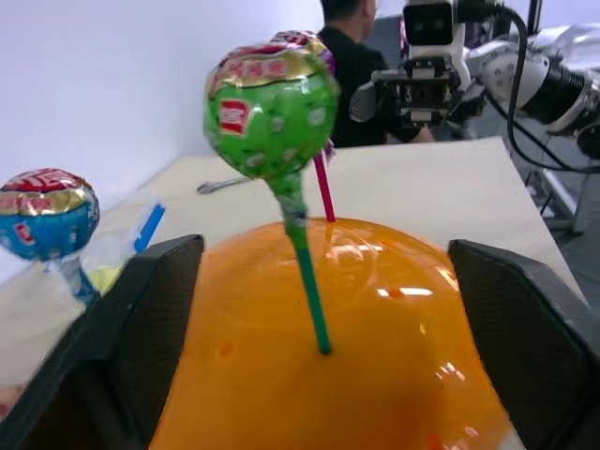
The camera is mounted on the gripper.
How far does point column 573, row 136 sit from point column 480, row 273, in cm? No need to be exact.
41
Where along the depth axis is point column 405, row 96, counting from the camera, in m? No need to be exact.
0.34
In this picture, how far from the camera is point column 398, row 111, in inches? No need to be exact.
15
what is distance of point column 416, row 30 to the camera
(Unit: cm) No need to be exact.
33
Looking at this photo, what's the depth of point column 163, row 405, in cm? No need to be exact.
8
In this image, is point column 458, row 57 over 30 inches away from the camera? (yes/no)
no
